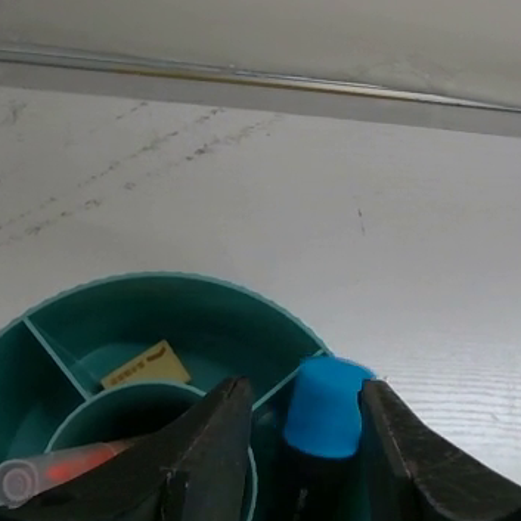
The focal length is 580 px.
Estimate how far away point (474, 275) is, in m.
0.33
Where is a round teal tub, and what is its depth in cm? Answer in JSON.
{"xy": [22, 399], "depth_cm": 23.2}
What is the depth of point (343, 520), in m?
0.21
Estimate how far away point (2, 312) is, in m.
0.28
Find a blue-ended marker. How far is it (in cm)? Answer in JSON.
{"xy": [318, 447], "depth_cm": 20.1}
